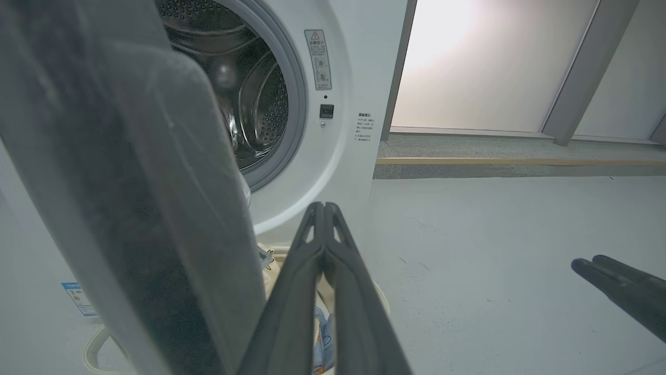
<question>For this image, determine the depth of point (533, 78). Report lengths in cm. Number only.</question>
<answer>151.8</answer>
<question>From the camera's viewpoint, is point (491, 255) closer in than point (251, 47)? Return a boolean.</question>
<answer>false</answer>
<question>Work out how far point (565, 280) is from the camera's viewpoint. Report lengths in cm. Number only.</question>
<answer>78.2</answer>
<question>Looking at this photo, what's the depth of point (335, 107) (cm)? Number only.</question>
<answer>41.5</answer>
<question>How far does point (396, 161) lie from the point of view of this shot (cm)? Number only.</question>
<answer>126.1</answer>
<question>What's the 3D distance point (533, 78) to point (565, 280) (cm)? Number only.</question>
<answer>129.5</answer>
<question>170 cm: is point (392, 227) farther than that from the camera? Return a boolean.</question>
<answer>false</answer>
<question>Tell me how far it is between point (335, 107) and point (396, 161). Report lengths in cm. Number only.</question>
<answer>90.1</answer>
